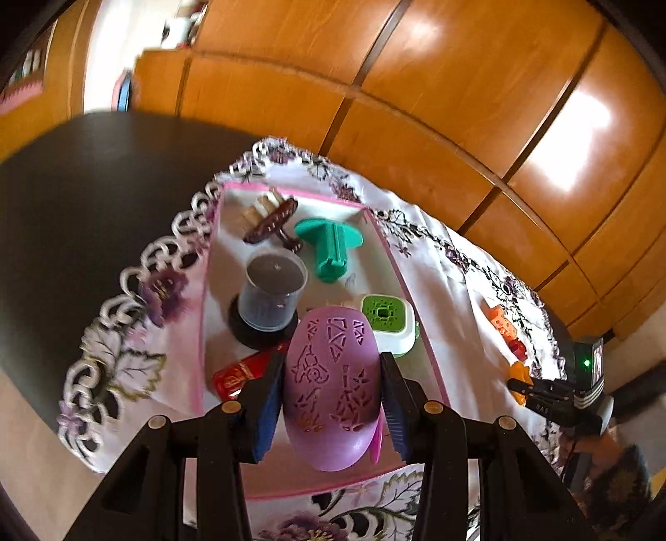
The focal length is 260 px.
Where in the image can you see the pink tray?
(421,333)

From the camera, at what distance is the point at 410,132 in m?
0.429

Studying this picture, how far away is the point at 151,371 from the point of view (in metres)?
0.145

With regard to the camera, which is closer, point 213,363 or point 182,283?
point 213,363

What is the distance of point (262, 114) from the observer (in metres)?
0.436

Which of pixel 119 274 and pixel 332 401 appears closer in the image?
pixel 332 401

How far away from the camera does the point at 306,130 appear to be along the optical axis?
18.03 inches

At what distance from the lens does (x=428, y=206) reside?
1.788ft

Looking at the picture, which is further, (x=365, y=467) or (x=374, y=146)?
(x=374, y=146)

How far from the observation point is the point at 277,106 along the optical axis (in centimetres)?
42.1

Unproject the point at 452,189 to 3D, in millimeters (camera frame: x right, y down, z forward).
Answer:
(275, -230, 501)

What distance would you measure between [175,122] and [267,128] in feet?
0.696

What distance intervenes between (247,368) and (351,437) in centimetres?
9.0

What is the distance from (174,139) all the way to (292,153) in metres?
0.231

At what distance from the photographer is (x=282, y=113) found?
0.433 metres

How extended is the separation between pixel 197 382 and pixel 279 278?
9.6 cm

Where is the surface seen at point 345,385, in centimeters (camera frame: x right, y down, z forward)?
(0.6, 3.6, 9.3)

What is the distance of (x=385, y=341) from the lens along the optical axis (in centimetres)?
19.0
